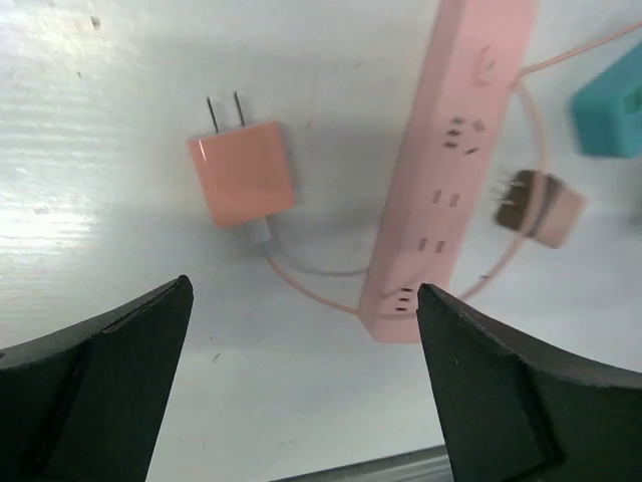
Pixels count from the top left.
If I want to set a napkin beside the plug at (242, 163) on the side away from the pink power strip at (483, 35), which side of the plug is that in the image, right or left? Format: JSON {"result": "left"}
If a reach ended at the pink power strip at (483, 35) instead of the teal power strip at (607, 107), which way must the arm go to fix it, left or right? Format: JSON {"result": "right"}
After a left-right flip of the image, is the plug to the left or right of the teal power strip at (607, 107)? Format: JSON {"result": "right"}
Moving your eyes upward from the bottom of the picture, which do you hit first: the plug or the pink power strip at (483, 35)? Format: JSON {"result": "the plug"}
